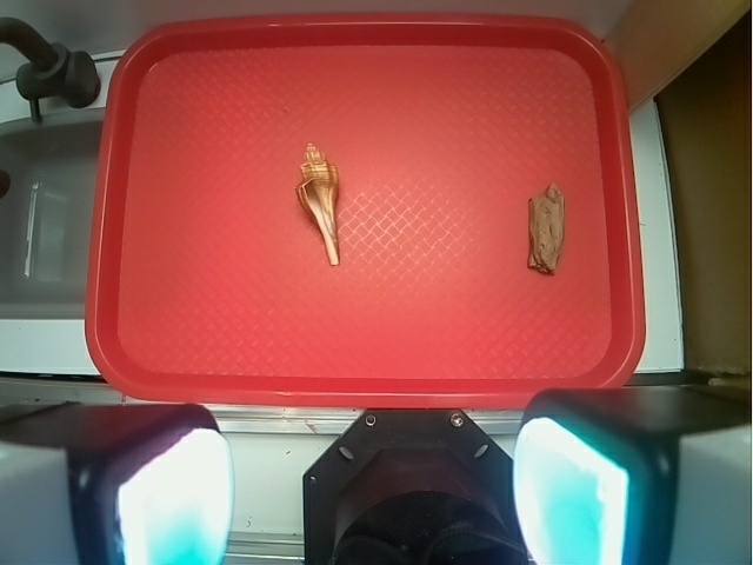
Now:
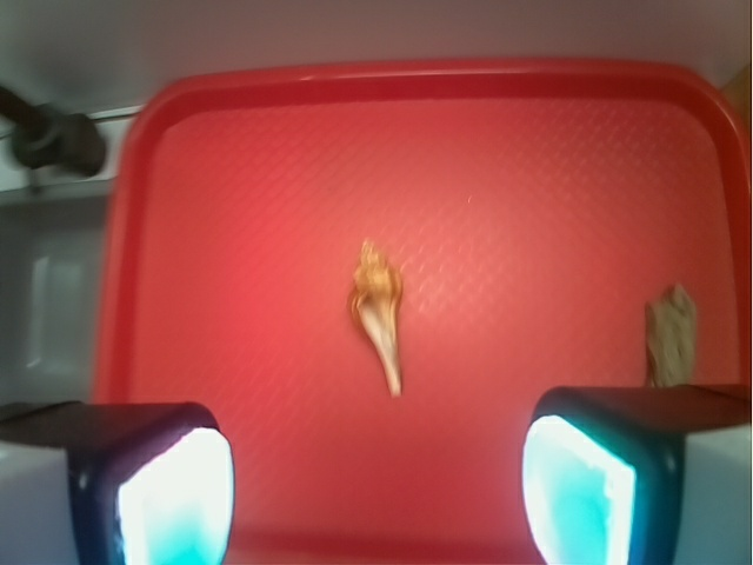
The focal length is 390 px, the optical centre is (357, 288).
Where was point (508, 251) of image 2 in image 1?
[423, 159]
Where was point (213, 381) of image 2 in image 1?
[188, 262]
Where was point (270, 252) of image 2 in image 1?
[236, 160]
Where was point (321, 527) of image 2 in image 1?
[275, 374]
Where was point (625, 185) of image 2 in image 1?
[515, 111]
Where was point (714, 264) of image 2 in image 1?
[587, 171]
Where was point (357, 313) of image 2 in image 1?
[305, 205]
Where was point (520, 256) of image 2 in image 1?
[432, 163]
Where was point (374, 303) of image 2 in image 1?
[318, 196]
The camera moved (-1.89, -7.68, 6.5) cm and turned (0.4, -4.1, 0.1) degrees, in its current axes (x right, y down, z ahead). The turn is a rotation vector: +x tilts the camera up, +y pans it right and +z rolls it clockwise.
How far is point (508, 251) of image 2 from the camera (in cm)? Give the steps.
Same point in image 1: (423, 159)
Lens distortion: small
Without the rotation = (423, 159) rotated by (-0.4, 4.1, -0.1) degrees = (452, 160)
Parallax in y = 160 − 251 = -91 px
Pixels from centre = 160 − 288 = -128 px
Depth = (focal length × move down − pixels from centre × move ahead) / parallax = (390 × (-7.68) − (-128) × 6.5) / (-91) = (-2995.2 − (-832)) / (-91) = -2163.2 / (-91) = 23.8 cm
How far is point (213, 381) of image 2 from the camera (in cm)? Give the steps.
Same point in image 1: (188, 262)
Lens distortion: small
Without the rotation = (188, 262) rotated by (-0.4, 4.1, -0.1) degrees = (220, 266)
Parallax in y = 266 − 381 = -115 px
Pixels from centre = 266 − 288 = -22 px
Depth = (focal length × move down − pixels from centre × move ahead) / parallax = (390 × (-7.68) − (-22) × 6.5) / (-115) = (-2995.2 − (-143)) / (-115) = -2852.2 / (-115) = 24.8 cm
